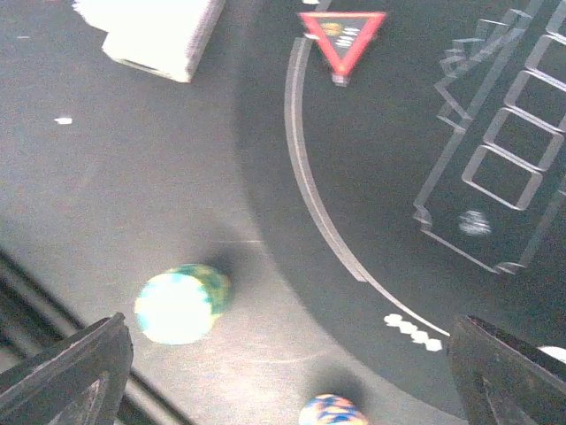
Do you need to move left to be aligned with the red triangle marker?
No.
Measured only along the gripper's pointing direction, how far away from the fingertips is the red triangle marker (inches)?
9.3
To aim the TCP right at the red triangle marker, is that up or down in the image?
up
